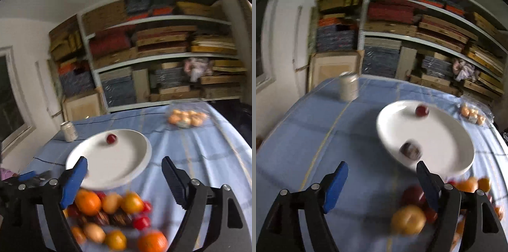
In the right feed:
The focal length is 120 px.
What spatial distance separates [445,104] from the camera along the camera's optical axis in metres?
0.469

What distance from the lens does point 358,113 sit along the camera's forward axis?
1.101 ft

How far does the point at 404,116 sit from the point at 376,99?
13.3 cm

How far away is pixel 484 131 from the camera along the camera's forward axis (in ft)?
1.184

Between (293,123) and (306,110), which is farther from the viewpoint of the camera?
(306,110)

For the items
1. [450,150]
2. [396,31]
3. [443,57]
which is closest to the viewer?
[450,150]

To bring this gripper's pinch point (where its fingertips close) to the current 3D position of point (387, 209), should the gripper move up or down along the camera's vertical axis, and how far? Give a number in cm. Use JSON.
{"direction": "down", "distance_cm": 8.8}

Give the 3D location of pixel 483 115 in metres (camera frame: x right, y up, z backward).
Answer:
(0.464, 0.056, -0.396)

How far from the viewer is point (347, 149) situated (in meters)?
0.235

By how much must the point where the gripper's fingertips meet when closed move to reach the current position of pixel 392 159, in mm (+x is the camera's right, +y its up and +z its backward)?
(20, -26, -100)

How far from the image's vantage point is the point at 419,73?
4.086 ft

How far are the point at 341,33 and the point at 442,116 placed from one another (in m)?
1.425

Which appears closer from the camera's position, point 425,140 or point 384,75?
point 425,140

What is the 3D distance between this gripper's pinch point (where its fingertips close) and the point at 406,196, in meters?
0.069

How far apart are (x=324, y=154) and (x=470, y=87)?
145.0cm

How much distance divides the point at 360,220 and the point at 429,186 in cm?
12.7

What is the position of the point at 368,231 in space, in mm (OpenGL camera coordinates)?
(-19, -151, -120)

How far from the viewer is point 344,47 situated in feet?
3.705

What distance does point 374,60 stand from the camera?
1.174 m

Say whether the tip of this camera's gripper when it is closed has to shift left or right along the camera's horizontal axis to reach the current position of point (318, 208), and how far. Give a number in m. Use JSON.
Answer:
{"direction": "left", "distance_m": 0.037}

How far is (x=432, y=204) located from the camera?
0.215 ft

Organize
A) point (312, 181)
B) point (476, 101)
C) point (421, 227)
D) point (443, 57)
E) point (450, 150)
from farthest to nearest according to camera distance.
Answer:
point (443, 57), point (476, 101), point (450, 150), point (312, 181), point (421, 227)

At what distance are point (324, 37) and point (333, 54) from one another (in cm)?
35.2

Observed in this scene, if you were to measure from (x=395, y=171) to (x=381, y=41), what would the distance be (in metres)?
1.295

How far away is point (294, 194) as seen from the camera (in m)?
0.059

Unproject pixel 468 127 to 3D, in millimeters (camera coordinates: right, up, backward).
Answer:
(325, -3, -361)

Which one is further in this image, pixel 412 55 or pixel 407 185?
pixel 412 55
